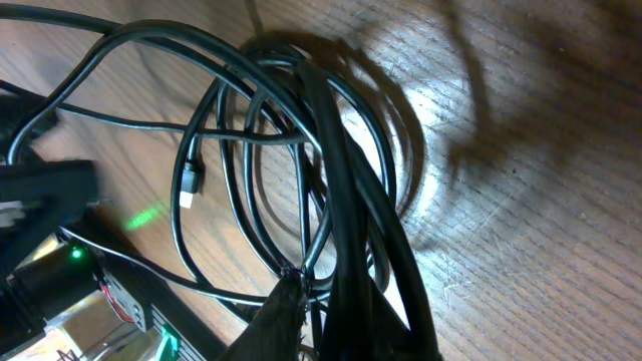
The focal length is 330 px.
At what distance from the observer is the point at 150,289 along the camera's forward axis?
33.8cm

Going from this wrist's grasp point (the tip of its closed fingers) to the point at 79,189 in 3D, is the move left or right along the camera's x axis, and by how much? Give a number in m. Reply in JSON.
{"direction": "left", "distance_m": 0.088}

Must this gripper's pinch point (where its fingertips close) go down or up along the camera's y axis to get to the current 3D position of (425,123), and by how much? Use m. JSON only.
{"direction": "up", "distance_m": 0.053}

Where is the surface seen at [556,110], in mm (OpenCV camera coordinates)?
(64, -18, 87)

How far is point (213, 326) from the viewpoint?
0.314 metres

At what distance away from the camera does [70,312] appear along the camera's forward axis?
0.343 m

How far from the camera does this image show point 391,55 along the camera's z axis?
10.6 centimetres

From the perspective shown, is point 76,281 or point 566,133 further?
point 76,281

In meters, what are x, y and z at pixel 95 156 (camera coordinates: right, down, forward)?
(-0.205, -0.020, 0.298)

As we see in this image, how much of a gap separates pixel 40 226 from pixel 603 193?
17.8 cm

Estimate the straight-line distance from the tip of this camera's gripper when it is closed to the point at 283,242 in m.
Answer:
0.093

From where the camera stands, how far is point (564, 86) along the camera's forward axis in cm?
8.4

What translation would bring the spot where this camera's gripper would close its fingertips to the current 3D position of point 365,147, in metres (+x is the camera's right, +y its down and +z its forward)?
(0.019, -0.047, 0.032)

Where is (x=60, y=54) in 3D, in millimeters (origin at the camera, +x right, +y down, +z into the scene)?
(-199, -96, 249)

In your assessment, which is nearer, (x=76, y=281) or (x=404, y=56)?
(x=404, y=56)

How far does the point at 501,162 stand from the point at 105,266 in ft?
1.257

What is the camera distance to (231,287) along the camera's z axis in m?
0.251

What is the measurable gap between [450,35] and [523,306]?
98 millimetres

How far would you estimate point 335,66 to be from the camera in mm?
119

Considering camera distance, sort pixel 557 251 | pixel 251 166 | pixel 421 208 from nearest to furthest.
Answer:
pixel 557 251 → pixel 421 208 → pixel 251 166

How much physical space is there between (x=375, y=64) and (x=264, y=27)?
0.166 ft

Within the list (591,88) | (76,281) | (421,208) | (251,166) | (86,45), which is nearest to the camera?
(591,88)

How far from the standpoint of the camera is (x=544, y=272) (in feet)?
0.352

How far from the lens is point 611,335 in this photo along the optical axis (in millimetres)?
104

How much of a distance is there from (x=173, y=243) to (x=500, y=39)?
27.6cm

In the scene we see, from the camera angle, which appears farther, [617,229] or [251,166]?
[251,166]
